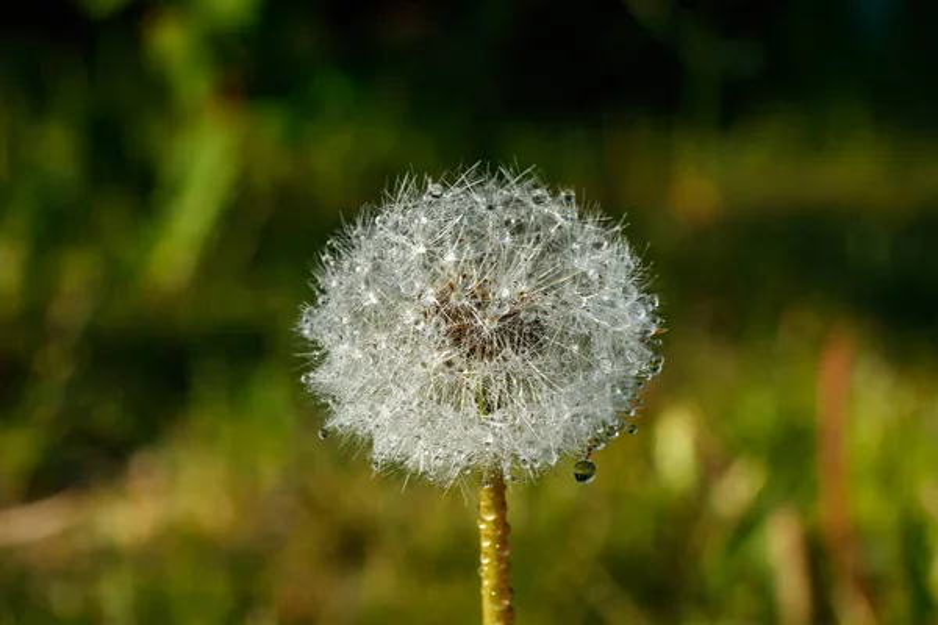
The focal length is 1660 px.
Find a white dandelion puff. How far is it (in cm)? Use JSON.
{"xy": [479, 328], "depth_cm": 19.8}
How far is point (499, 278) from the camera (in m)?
0.201
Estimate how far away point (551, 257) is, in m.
0.211
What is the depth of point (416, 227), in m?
0.209
